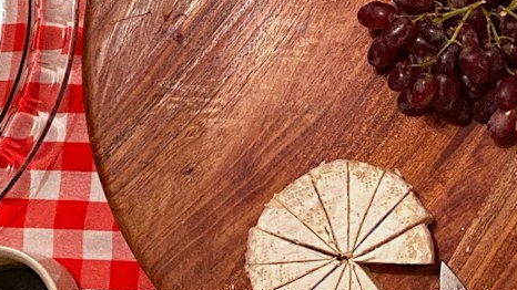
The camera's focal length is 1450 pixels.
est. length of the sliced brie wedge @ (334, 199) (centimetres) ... 6.1
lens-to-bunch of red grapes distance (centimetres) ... 94.0
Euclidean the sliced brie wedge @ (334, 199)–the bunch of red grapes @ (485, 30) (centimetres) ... 14.7
